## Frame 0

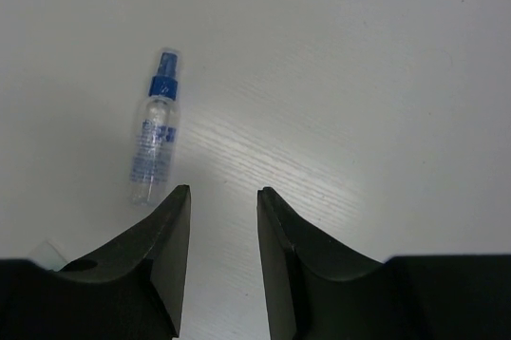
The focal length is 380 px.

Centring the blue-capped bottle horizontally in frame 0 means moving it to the right.
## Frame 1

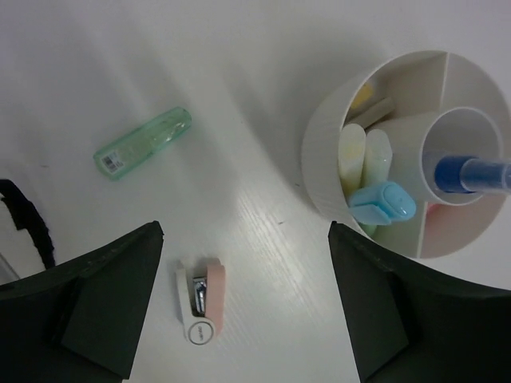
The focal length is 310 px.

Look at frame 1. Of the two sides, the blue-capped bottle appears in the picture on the right.
